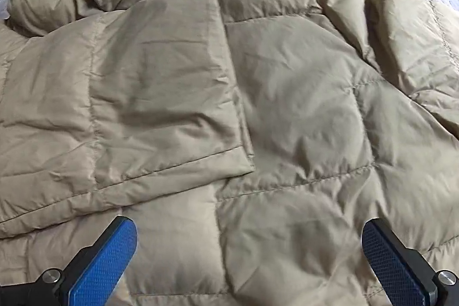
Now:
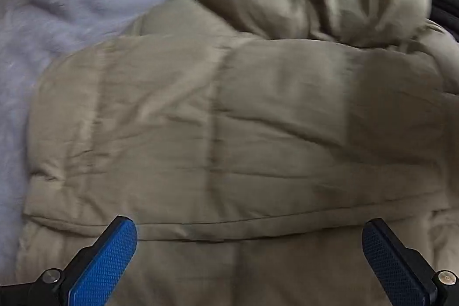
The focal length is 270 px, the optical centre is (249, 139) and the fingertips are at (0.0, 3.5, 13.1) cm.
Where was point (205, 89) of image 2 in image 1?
out of view
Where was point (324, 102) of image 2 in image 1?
[62, 87]
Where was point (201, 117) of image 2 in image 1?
out of view
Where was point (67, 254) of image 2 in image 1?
out of view
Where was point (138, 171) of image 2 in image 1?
out of view
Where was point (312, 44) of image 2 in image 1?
[68, 27]
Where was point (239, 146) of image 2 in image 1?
[6, 151]
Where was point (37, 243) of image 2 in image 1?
out of view
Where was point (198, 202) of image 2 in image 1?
out of view
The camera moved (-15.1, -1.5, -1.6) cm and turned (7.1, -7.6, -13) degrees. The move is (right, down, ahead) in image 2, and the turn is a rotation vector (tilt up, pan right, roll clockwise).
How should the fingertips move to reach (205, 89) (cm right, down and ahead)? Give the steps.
Match in image 1: out of view, so can't triangulate
Estimated depth ≈ 19.4 cm
Right of the camera = (x − centre x) × depth / focal length = (205 − 249) × 19.4 / 270 = -3.2 cm
Down from the camera = (y − centre y) × depth / focal length = (89 − 139) × 19.4 / 270 = -3.6 cm
From the fingertips = (right, down, depth) − fingertips = (-3.2, -3.6, 19.4) − (0.0, 3.5, 13.1) = (-3.2, -7.1, 6.3) cm
Between the fingers? no
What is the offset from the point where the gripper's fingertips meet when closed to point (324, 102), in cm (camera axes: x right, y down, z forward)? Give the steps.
Match in image 1: (62, 87)
Lens distortion: too large to triangulate
Estimated depth ≈ 18.8 cm
Right of the camera ≈ 5.4 cm
Down from the camera ≈ -2.7 cm
From the fingertips = (right, down, depth) − fingertips = (5.4, -2.7, 18.8) − (0.0, 3.5, 13.1) = (5.4, -6.2, 5.7) cm
Between the fingers? no
